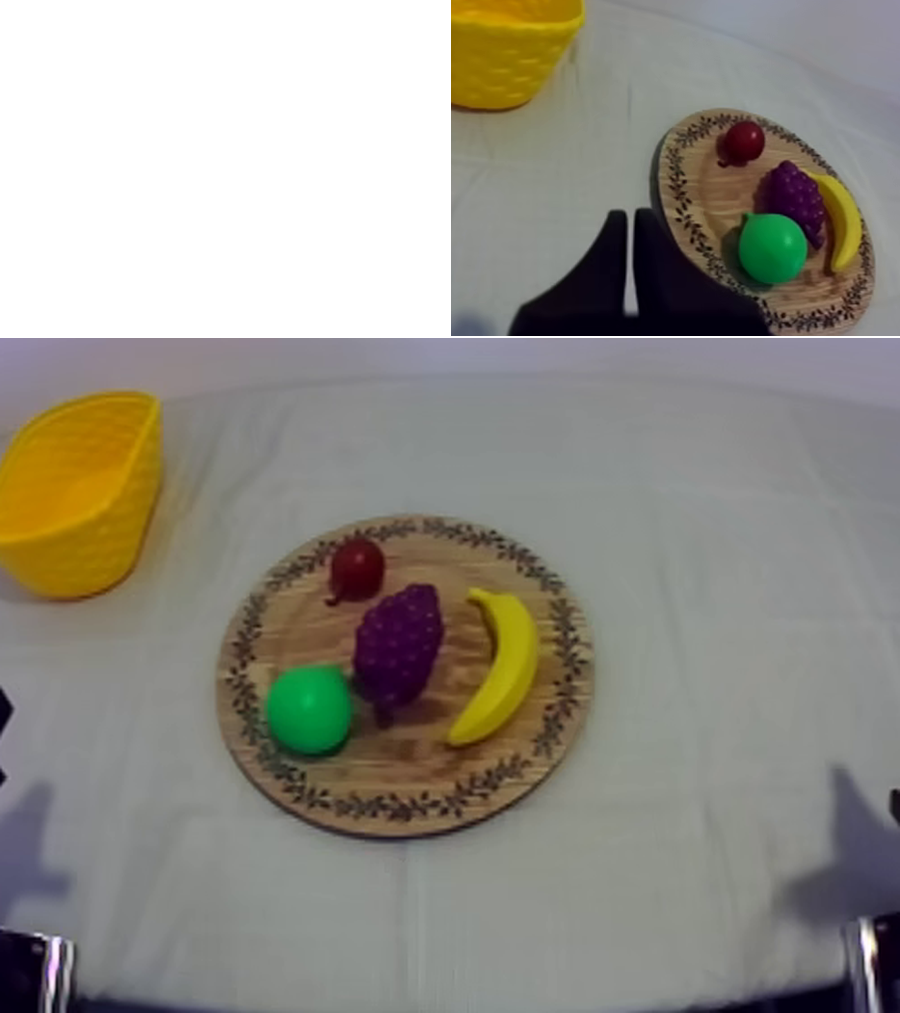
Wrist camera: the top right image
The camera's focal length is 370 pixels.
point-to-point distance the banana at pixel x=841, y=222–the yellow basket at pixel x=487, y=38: 45.3 centimetres
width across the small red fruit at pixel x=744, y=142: 5.3 centimetres
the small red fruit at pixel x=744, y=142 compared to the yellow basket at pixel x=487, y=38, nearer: the yellow basket
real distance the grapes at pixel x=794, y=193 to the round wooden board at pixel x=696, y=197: 11.0 centimetres
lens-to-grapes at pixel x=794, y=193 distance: 37.3 centimetres
